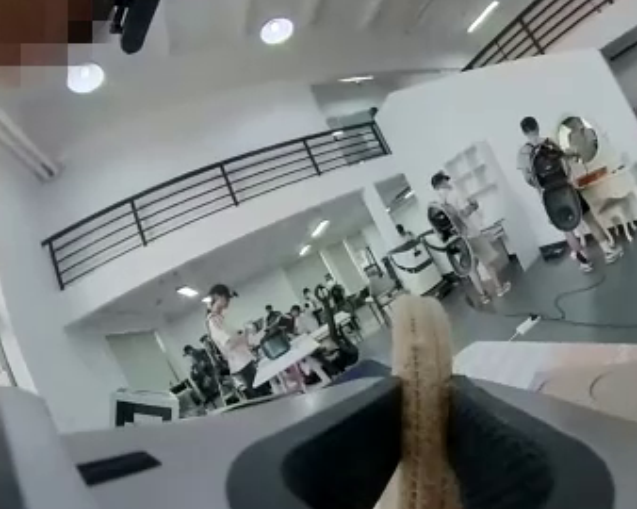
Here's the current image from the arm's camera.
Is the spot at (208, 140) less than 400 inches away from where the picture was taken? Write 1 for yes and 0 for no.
1
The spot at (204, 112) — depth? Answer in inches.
Approximately 195.2 inches.
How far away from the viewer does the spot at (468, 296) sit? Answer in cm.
That's 339.3 centimeters.
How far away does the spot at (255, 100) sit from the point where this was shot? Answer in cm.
Somewhere near 513.9 centimeters.
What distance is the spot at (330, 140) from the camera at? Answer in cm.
Maybe 517.9 centimeters.
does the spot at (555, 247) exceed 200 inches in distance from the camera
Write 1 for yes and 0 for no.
0
